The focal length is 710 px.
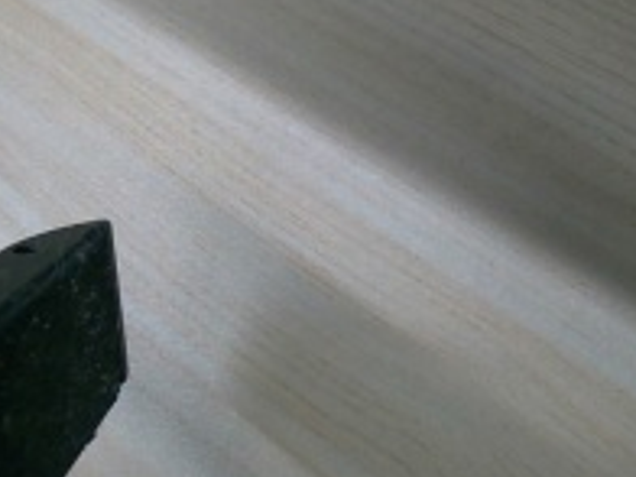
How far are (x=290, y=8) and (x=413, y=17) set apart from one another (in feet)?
0.072

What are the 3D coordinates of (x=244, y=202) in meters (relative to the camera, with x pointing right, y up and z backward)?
(-0.012, 0.006, -0.119)

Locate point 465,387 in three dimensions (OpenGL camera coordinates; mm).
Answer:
(22, -22, -104)

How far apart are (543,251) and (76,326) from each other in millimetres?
65

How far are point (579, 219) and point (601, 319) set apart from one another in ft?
0.050

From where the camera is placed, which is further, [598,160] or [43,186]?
[43,186]

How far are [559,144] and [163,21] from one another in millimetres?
73

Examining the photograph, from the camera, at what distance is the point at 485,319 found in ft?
0.344

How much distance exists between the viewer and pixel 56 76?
133 millimetres

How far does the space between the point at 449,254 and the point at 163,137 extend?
2.11 inches

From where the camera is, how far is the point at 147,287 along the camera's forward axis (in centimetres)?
12.1

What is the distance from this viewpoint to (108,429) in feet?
0.391

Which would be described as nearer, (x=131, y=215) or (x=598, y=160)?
(x=598, y=160)

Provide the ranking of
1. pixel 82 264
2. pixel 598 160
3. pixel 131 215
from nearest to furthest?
pixel 82 264 → pixel 598 160 → pixel 131 215

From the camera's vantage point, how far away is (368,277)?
0.111 m

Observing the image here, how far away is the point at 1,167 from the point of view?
0.133 meters

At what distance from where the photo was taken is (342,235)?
0.113m

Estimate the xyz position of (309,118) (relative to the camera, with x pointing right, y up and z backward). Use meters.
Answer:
(-0.001, 0.020, -0.118)

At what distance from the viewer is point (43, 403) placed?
3.03 inches

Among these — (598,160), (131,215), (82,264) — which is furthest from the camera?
(131,215)

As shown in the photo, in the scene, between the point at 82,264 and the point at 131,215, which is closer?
the point at 82,264

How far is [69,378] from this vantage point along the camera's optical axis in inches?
3.21

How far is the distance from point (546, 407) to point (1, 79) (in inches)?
4.41
